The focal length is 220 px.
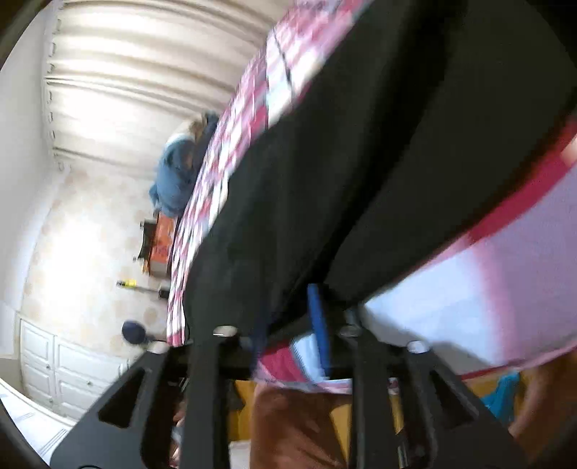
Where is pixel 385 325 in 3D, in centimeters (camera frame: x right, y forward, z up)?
(4.4, 8.8, -4.2)

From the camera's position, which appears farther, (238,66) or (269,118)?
(238,66)

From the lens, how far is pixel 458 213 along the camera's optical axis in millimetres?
68

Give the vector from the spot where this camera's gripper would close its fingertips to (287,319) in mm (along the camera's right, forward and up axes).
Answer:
(-1, 16, -23)

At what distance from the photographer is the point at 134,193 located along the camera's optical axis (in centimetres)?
214.9

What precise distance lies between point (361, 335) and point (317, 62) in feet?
0.865

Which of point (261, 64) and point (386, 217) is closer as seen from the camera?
point (386, 217)

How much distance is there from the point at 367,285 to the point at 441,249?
0.127ft

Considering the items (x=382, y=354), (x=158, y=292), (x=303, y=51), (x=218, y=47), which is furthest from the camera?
(x=158, y=292)

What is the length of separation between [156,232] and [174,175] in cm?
106.3

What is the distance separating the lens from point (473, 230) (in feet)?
0.211

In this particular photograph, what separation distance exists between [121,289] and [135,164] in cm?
129.4

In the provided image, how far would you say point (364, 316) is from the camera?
100 mm

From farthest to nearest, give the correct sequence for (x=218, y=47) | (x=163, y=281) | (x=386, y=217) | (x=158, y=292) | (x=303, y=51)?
1. (x=163, y=281)
2. (x=158, y=292)
3. (x=218, y=47)
4. (x=303, y=51)
5. (x=386, y=217)

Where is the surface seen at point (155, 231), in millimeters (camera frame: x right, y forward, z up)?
(-1277, 1893, 15)

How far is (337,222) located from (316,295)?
0.131 ft

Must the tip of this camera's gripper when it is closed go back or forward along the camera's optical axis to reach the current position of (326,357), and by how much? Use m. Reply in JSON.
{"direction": "back", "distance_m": 0.061}

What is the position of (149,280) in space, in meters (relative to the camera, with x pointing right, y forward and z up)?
(-1.403, 1.919, -0.484)

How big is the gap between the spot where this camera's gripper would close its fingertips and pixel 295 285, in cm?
0.8

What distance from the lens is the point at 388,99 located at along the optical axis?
0.099 m

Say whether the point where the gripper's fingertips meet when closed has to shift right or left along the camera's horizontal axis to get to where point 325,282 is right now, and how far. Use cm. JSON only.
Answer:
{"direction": "right", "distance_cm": 2.0}

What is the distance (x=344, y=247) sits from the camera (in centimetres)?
11.2

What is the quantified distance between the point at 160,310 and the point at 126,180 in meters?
1.551

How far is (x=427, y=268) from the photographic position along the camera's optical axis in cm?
7.5

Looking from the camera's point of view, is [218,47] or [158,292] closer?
[218,47]

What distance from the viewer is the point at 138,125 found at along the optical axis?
146.3 cm

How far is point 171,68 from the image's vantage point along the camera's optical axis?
3.811 feet
